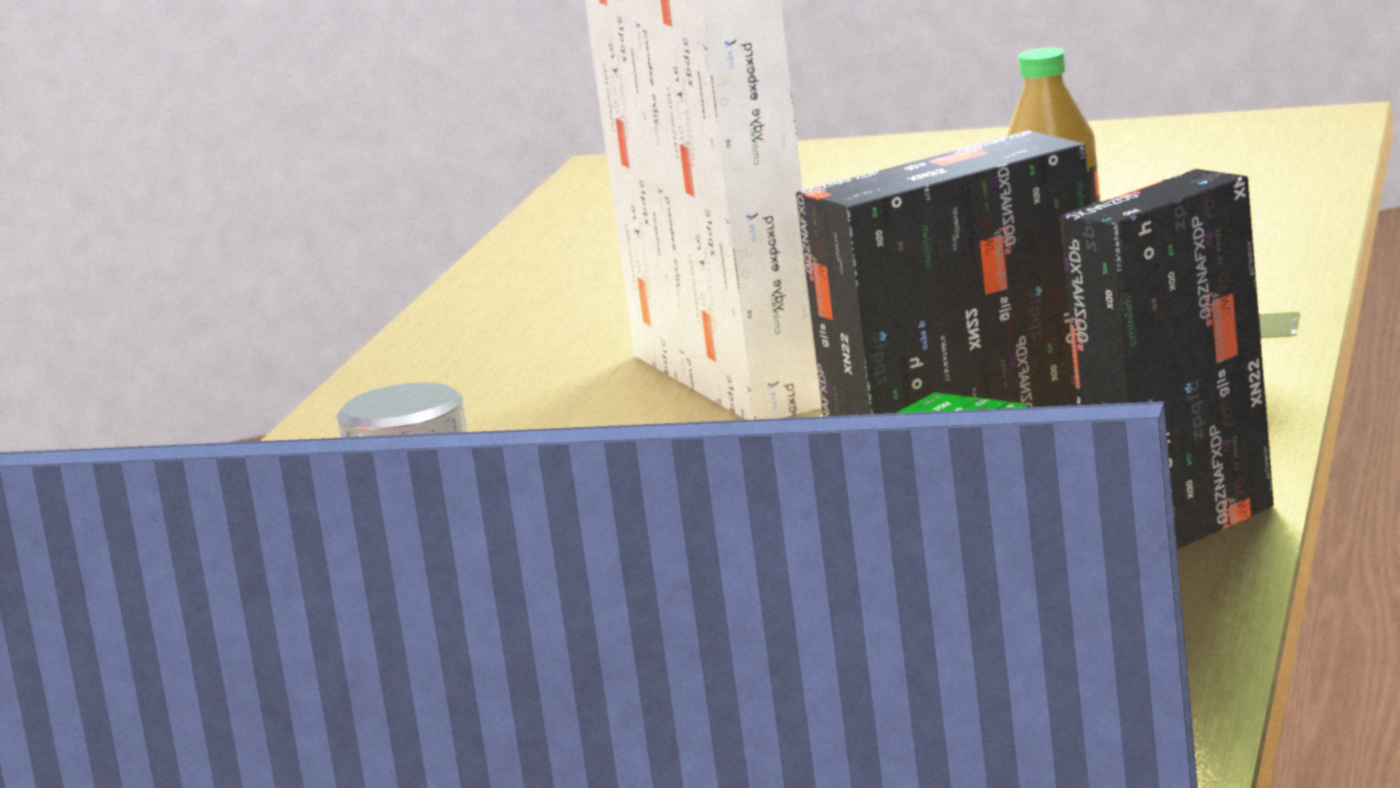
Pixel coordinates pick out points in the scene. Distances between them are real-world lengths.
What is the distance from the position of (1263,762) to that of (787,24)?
146.46 inches

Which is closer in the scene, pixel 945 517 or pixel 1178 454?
pixel 945 517

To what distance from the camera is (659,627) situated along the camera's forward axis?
4.094ft

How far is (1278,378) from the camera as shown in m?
2.087

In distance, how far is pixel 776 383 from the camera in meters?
2.130

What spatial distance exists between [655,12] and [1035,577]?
3.230ft

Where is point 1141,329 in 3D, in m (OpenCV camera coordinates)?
(0.239, -0.035, 1.775)

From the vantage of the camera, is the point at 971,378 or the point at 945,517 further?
the point at 971,378

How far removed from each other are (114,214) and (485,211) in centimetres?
57.6

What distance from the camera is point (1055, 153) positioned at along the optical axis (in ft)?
6.382

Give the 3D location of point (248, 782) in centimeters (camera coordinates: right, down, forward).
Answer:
(-18.1, 15.6, 131.5)

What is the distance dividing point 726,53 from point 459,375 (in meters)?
0.382

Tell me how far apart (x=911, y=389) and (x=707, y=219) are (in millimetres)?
255

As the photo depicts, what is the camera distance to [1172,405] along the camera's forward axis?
5.905 feet

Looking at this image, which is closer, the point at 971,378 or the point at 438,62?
the point at 971,378

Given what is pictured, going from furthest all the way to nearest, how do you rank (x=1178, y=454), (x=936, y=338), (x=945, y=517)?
(x=936, y=338) → (x=1178, y=454) → (x=945, y=517)

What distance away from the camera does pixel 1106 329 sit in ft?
5.821

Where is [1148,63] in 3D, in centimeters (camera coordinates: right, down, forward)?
(73.7, -54.3, 538.0)

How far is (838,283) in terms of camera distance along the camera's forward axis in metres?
1.913

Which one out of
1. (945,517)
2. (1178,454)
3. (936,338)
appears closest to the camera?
(945,517)

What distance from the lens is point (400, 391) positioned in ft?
6.296

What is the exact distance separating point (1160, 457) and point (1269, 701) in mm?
465

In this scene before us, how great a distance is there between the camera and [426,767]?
1.292 metres
